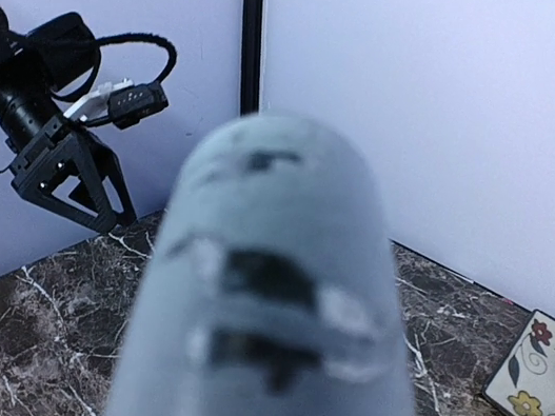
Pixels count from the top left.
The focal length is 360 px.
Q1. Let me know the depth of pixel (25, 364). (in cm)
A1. roughly 32.1 cm

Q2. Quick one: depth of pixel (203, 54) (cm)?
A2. roughly 65.0 cm

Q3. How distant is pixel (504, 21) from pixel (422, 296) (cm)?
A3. roughly 41.1 cm

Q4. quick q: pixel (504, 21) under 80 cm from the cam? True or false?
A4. true

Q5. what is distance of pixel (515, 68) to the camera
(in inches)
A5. roughly 15.8 in

